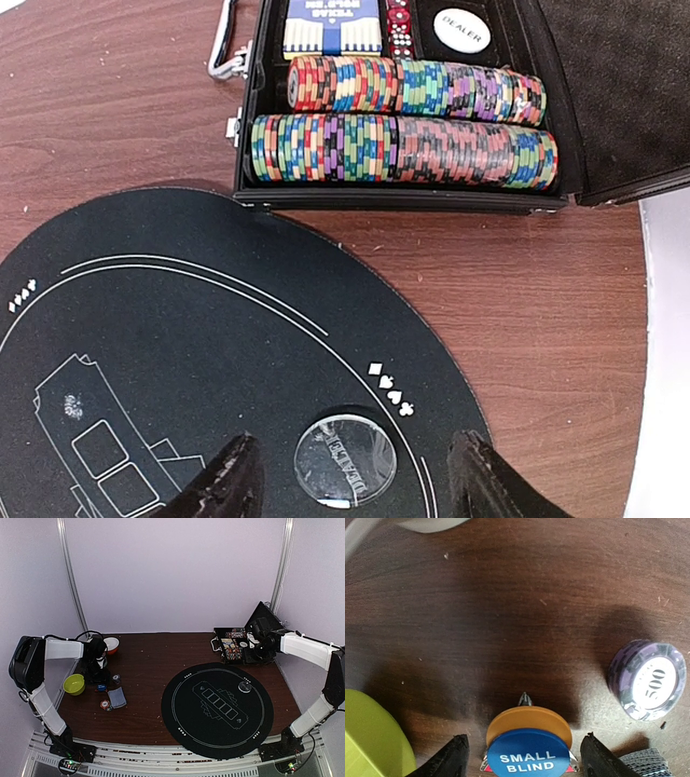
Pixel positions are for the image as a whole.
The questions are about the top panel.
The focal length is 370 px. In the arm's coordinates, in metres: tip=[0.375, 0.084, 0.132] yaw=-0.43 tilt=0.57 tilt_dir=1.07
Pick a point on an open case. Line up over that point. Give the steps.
Open case: pixel (399, 196)
Spot straight below the gripper: (345, 381)
Gap right in the image ≈ 0.030 m
Gap up in the image ≈ 0.103 m
Image right, in the arm's axes = (cos(yaw), sin(yaw)) = (cos(-0.43), sin(-0.43)) = (0.909, -0.417)
Image up, in the arm's axes = (-sin(yaw), cos(yaw)) = (0.417, 0.909)
Move = gap right · image right + gap up · image up = 0.030 · (0.909, -0.417) + 0.103 · (0.417, 0.909) = (0.070, 0.081) m
New position = tip + move = (0.375, 0.084) + (0.070, 0.081) = (0.445, 0.165) m
Distance to move = √(0.070² + 0.081²) = 0.107 m
Already lined up (within 0.02 m)? 0.107 ≥ 0.02, so no
